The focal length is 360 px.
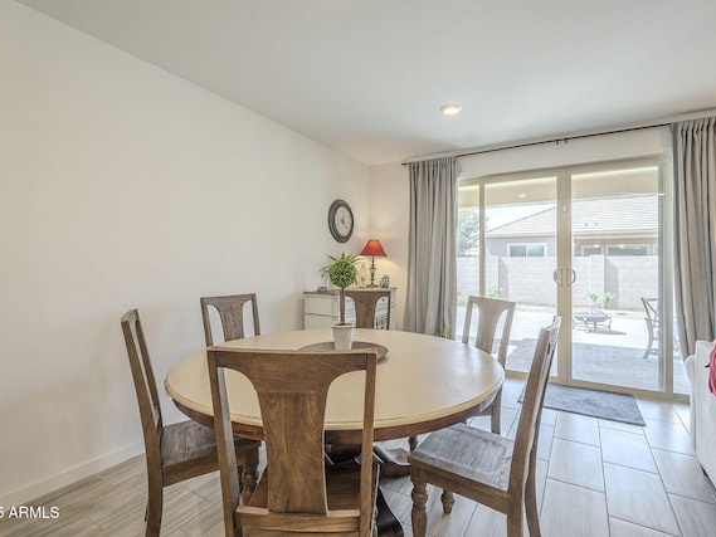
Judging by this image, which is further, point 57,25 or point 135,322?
point 57,25

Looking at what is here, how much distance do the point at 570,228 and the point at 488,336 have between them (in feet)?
6.55

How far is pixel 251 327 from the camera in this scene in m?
2.94

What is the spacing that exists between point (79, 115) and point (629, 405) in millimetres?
4384

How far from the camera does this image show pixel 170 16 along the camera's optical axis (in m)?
1.85

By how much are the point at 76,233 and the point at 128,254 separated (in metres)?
0.28

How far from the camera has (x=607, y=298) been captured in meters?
3.28

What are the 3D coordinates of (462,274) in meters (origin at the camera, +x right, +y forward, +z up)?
(1.18, 3.94, -0.07)

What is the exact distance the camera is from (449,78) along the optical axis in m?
2.37

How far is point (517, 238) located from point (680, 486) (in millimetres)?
2358

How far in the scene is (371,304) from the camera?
8.48 ft

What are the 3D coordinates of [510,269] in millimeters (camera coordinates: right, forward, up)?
(1618, 3704, -14)

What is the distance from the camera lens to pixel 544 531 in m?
1.54

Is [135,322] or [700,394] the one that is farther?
[700,394]

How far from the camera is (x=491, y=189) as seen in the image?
3816mm

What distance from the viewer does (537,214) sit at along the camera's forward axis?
11.7 ft

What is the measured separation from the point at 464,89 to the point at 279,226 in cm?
187

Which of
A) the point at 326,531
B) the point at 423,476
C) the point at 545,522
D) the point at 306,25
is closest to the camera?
the point at 326,531

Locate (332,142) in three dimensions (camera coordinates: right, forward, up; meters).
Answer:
(-0.25, 3.66, 1.29)

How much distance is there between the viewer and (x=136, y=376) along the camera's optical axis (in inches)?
52.2

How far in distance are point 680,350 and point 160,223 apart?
4.09 metres

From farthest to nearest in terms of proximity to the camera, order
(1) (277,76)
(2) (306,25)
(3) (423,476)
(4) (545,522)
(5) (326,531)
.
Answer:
(1) (277,76) → (2) (306,25) → (4) (545,522) → (3) (423,476) → (5) (326,531)

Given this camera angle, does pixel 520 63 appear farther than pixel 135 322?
Yes
